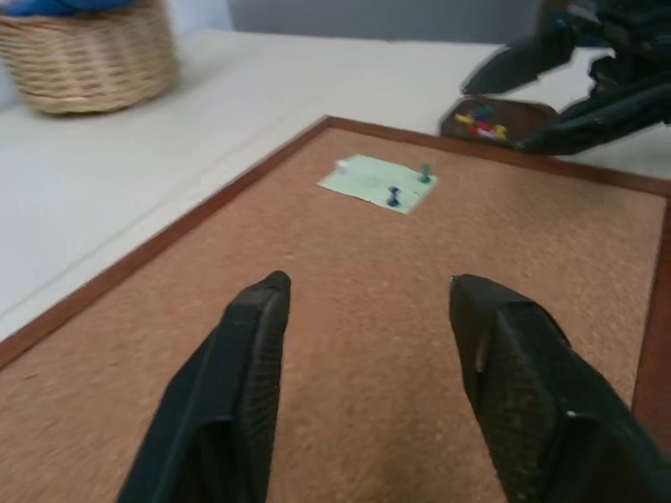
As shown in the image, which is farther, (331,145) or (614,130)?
(331,145)

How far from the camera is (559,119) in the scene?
20.5 centimetres

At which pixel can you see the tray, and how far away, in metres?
[498, 117], 0.364 metres

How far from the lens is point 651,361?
0.574 feet

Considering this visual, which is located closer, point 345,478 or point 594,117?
point 345,478

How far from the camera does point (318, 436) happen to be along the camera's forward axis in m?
0.169

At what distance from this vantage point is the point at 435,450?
0.160m

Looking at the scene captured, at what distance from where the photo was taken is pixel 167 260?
0.266 meters

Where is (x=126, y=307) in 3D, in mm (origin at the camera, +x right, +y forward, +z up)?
(-119, 237, -30)

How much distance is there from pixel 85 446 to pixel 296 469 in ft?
0.304

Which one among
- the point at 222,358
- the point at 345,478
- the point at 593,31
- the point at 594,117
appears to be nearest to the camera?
the point at 222,358

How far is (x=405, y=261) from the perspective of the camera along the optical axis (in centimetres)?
24.2

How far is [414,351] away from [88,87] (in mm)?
489

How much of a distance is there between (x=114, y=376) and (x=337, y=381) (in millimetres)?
110

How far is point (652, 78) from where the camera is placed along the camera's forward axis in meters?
0.199

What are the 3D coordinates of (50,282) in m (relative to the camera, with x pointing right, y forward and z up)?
(-0.189, 0.274, -0.018)

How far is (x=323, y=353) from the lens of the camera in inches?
7.86

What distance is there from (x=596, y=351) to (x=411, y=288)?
90mm
